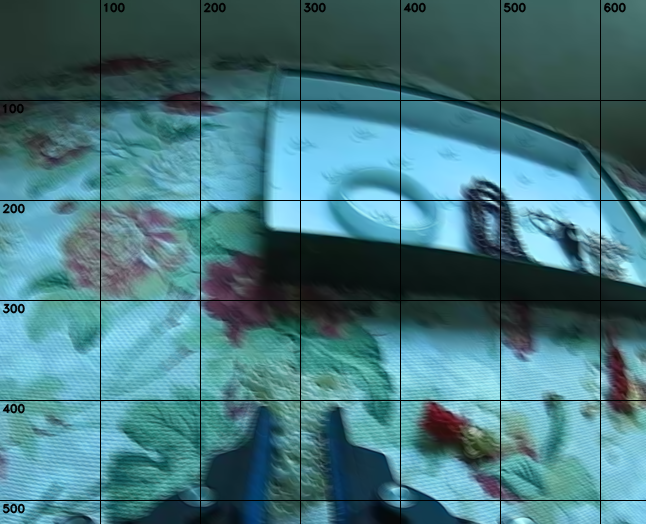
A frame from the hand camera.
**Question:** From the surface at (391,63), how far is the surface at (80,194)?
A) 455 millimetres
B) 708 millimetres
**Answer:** A) 455 millimetres

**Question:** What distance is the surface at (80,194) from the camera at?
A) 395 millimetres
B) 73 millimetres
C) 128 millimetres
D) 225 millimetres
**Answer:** D) 225 millimetres

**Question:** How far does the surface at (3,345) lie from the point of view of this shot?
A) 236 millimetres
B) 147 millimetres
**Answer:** B) 147 millimetres

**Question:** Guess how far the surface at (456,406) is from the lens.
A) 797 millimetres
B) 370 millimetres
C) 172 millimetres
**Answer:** C) 172 millimetres

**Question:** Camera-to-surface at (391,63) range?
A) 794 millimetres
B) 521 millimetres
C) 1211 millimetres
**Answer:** B) 521 millimetres

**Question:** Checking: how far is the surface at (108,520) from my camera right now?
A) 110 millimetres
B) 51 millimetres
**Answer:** A) 110 millimetres

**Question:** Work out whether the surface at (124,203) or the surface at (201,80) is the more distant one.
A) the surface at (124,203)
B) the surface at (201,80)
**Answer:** B) the surface at (201,80)

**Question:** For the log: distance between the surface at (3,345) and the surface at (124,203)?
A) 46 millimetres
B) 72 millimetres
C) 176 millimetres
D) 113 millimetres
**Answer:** D) 113 millimetres

